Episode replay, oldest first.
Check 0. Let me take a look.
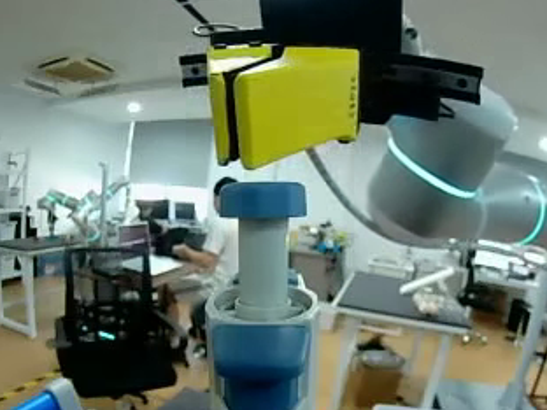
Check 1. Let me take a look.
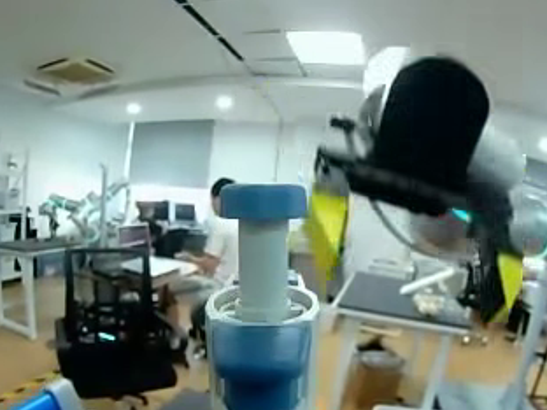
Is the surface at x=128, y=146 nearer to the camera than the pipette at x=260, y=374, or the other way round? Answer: the pipette at x=260, y=374
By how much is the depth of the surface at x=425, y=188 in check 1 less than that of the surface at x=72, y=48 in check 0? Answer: 9.2 feet
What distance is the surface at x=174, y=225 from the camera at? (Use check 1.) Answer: approximately 18.3 feet
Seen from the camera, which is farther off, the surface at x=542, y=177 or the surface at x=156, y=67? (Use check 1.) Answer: the surface at x=542, y=177
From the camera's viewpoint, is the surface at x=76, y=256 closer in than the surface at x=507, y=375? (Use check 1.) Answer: yes
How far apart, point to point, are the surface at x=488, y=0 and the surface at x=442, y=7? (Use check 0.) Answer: approximately 1.1 feet
